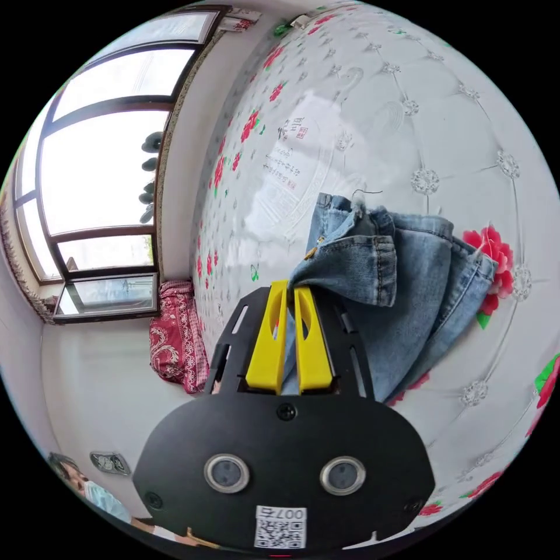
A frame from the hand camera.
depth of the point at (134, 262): 56 inches
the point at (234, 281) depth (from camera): 21 inches
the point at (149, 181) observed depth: 37 inches
